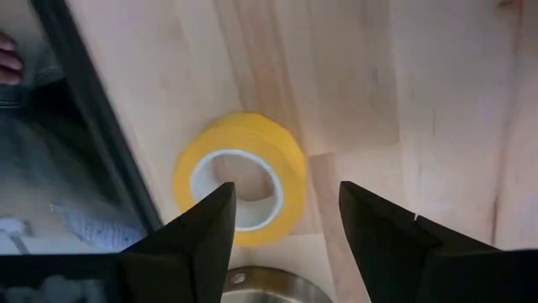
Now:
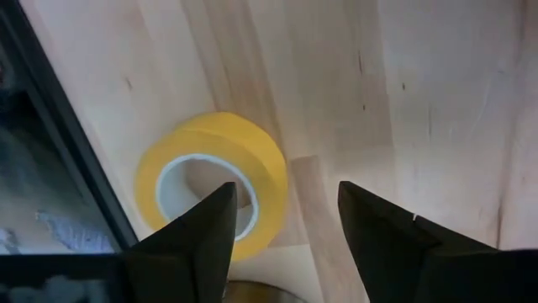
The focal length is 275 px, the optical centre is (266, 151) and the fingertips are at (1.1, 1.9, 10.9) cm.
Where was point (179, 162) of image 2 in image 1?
[213, 157]
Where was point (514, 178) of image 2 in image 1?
[509, 178]
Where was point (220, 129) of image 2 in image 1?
[248, 128]
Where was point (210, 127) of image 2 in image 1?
[239, 126]
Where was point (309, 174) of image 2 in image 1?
[325, 169]
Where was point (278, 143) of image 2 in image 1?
[298, 141]
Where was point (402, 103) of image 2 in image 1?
[409, 108]
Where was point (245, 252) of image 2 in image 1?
[265, 240]
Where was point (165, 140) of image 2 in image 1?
[199, 138]
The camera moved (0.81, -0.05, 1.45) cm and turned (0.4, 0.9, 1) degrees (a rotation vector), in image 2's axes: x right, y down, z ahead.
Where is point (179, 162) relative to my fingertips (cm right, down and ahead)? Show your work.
Same point in image 1: (213, 157)
Lens distortion: small
Without the rotation = (213, 157) rotated by (-0.4, -0.9, -1) degrees = (209, 160)
Shift in x = 209 - 179 = 30 px
Pixels from centre = 209 - 266 = -57 px
Depth = (focal length · move right - pixels from centre · move ahead) / shift = (275 · 0.81 - (-57) · 1.45) / 30 = (222.75 - (-82.65)) / 30 = 305.4 / 30 = 10.2 cm
Right of the camera = (x - centre x) · depth / focal length = (179 - 266) · 10.2 / 275 = -3.2 cm
Down from the camera = (y - centre y) · depth / focal length = (162 - 151) · 10.2 / 275 = 0.4 cm
Offset = (right, down, depth) - fingertips = (-3.2, 0.4, 10.2) - (1.1, 1.9, 10.9) = (-4.3, -1.5, -0.7) cm
Between the fingers? maybe
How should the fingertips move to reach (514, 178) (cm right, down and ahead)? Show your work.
Same point in image 1: (509, 178)
Lens distortion: small
Without the rotation = (509, 178) rotated by (-0.4, -0.9, -1) degrees = (502, 175)
Shift in x = 502 - 514 = -12 px
Pixels from centre = 502 - 266 = 236 px
Depth = (focal length · move right - pixels from centre · move ahead) / shift = (275 · 0.81 - 236 · 1.45) / (-12) = (222.75 - 342.2) / (-12) = -119.45 / (-12) = 10.0 cm
Right of the camera ≈ 9.2 cm
Down from the camera ≈ 1.0 cm
Offset = (right, down, depth) - fingertips = (9.2, 1.0, 10.0) - (1.1, 1.9, 10.9) = (8.1, -0.9, -0.9) cm
Between the fingers? no
